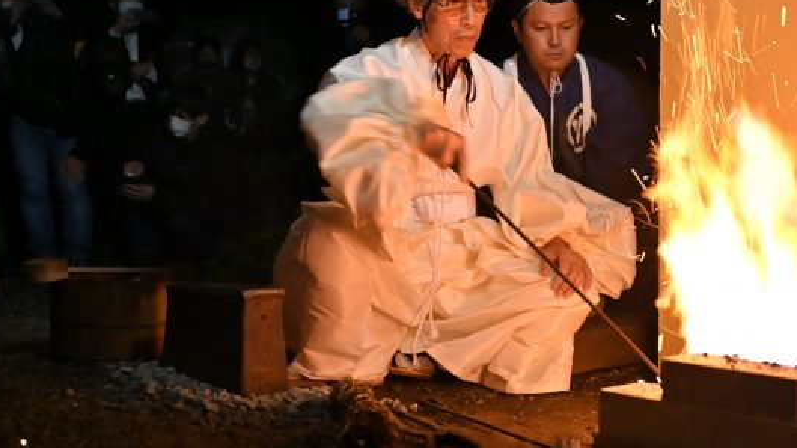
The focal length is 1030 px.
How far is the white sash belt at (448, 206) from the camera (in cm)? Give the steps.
Opposite edges: (412, 208), (476, 205)
Physical span ~ 31.3 cm
Apparent span = sqrt((476 - 412)**2 + (208 - 205)**2) = 64 px
Depth = focal length * physical span / apparent span = 1030 * 31.3 / 64 = 503.7 cm
